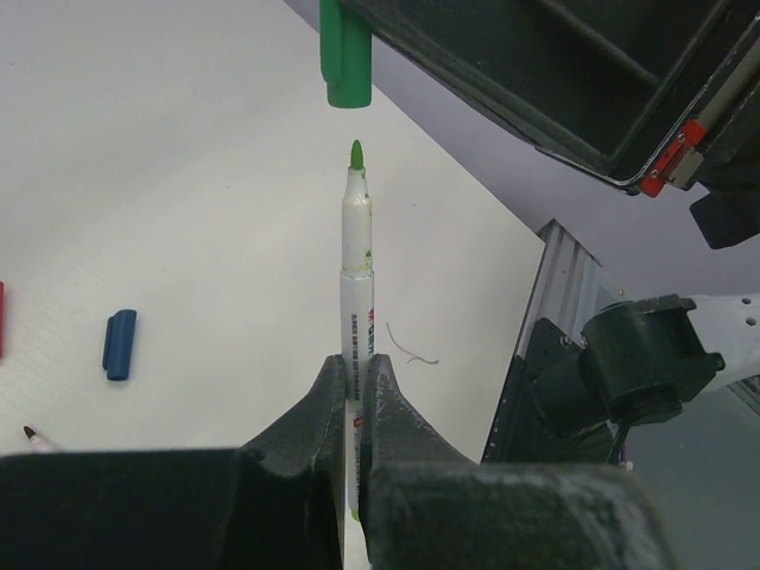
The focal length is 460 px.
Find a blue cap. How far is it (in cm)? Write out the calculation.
Pixel: (120, 329)
Edge pixels: (114, 379), (123, 310)
Size in the image = √((123 − 114)² + (379 − 310)²) = 70 px
Actual size ≈ 4.1 cm
Distance = focal length × actual size ÷ size in the image = 460 × 4.1 ÷ 70 = 26.9 cm
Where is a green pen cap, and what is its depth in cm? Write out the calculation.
Pixel: (344, 35)
Edge pixels: (321, 54), (371, 54)
Size in the image = 371 − 321 = 50 px
Actual size ≈ 1.2 cm
Distance = focal length × actual size ÷ size in the image = 460 × 1.2 ÷ 50 = 11.0 cm
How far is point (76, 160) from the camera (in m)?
0.31
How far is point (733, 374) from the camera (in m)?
0.33
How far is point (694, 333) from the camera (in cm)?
33.3
